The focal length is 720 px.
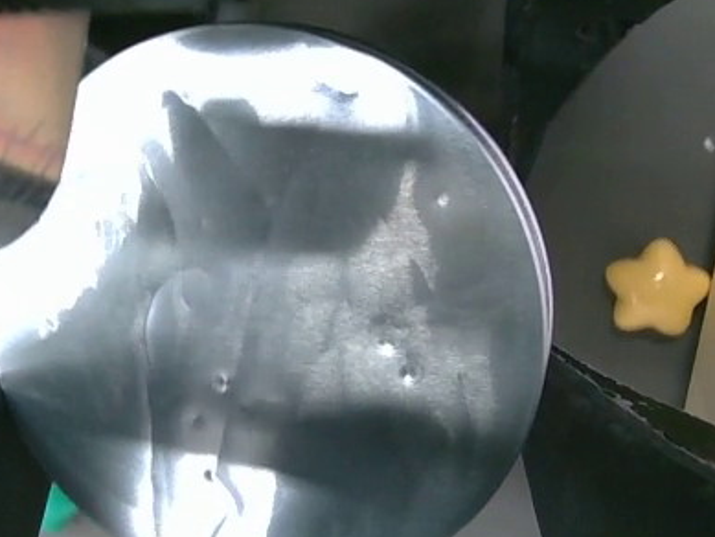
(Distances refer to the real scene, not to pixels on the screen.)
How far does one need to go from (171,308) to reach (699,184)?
138 millimetres

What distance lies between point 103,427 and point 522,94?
0.09 meters

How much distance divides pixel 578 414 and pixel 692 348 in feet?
0.29

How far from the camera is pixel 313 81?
96mm

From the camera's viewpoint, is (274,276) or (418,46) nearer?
(274,276)

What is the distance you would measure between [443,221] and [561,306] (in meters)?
0.11

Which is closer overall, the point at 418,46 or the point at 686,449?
the point at 686,449

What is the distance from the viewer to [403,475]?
101mm

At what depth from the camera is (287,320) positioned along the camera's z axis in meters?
0.10

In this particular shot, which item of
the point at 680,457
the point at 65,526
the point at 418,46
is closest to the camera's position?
the point at 680,457

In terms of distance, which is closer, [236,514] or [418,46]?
[236,514]

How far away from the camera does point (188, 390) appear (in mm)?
105

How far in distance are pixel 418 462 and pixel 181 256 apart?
0.04 metres

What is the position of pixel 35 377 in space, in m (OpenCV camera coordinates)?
(-0.050, 0.017, 0.109)

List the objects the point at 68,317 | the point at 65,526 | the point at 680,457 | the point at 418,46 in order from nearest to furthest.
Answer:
the point at 680,457
the point at 68,317
the point at 418,46
the point at 65,526

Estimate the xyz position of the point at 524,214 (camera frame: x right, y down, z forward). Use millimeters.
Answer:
(21, -7, 94)

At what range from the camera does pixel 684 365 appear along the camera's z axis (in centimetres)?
19.0

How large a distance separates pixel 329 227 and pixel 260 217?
10mm

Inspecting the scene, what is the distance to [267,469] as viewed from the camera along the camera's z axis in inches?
4.11

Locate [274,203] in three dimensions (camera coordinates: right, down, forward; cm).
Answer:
(-1.2, -0.9, 9.9)

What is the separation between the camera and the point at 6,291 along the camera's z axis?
10.8 cm

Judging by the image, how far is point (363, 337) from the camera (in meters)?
0.10

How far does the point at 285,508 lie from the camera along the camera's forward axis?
105 mm
